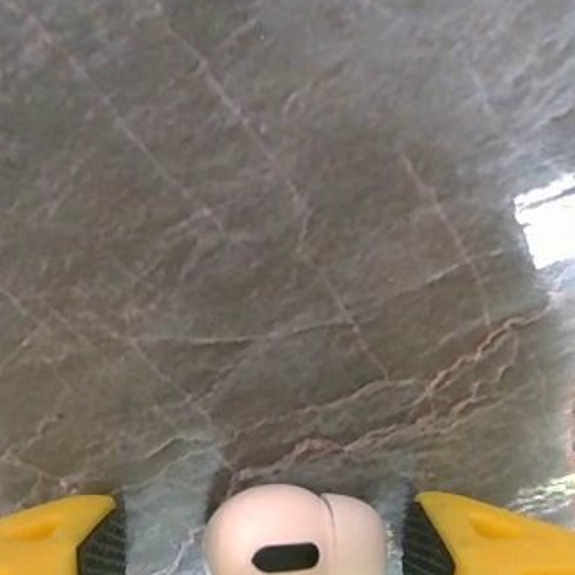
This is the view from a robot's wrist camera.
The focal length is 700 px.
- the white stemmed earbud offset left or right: 0.2 centimetres to the right.
